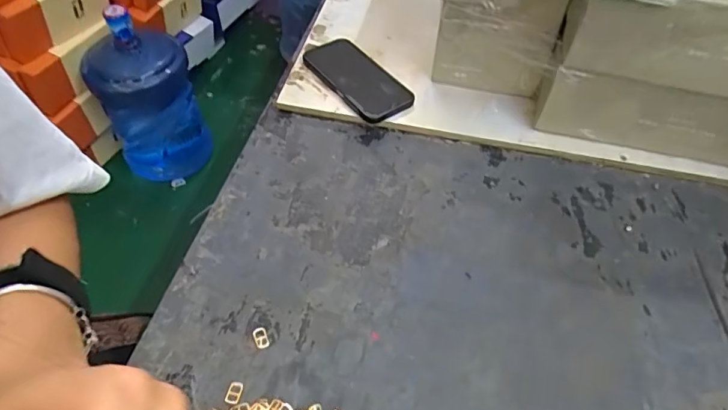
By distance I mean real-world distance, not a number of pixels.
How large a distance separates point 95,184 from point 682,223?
0.588 m

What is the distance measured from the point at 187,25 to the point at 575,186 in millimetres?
1462

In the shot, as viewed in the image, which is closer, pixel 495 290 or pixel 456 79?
pixel 495 290

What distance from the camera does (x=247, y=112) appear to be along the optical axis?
174.2 cm

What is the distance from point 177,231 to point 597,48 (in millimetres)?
1198

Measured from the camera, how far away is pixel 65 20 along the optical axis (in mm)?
1205

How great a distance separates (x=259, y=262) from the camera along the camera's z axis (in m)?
0.499

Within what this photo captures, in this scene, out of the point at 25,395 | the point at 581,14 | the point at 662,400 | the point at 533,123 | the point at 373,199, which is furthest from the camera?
the point at 533,123

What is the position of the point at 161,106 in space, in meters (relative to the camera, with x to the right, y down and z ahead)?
(-0.588, -0.285, 1.387)

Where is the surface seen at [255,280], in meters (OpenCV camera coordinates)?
(-0.110, 0.076, 0.484)

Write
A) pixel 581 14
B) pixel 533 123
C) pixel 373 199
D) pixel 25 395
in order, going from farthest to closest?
pixel 533 123
pixel 373 199
pixel 581 14
pixel 25 395

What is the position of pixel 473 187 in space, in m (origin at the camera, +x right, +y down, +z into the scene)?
(0.133, -0.021, 0.579)

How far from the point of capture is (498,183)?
0.577 meters

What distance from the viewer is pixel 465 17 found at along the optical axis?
0.577 meters

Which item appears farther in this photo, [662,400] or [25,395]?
[662,400]

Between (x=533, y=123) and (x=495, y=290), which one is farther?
(x=533, y=123)

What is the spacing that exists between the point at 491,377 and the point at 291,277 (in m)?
0.213

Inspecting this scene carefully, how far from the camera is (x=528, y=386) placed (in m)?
0.427

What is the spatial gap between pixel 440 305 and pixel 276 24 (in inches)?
76.64

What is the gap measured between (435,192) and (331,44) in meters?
0.294

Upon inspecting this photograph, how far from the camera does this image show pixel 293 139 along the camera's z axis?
2.009 feet

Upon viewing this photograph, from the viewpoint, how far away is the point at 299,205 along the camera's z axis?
1.797ft

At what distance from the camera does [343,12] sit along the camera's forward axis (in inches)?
31.27
